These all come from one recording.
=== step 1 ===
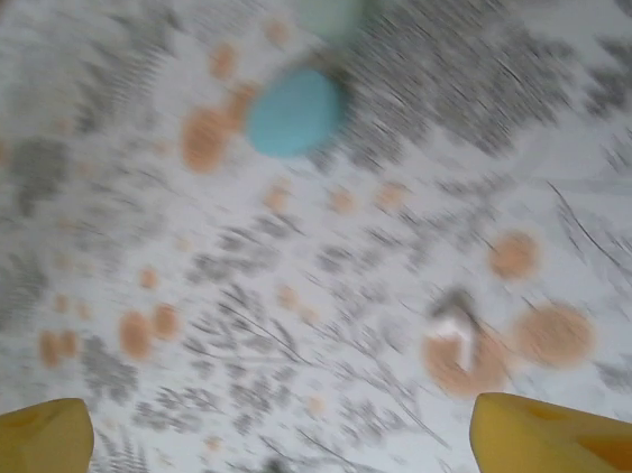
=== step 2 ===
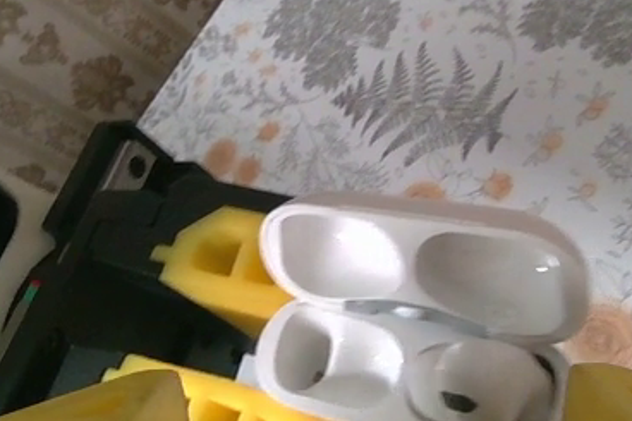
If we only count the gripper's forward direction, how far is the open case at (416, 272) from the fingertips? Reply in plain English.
The gripper's remaining advance to be level with the open case at (416, 272) is 0.025m.
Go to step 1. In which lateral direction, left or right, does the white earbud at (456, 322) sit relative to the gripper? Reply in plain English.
The lateral correction needed for the white earbud at (456, 322) is to the right.
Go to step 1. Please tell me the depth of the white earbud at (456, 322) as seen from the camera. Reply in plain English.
The estimated depth of the white earbud at (456, 322) from the camera is 0.217m.
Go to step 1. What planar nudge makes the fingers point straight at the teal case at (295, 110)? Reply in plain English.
In the wrist camera view, aligning the jaws with the teal case at (295, 110) takes a move of 0.011m to the right and 0.040m up.
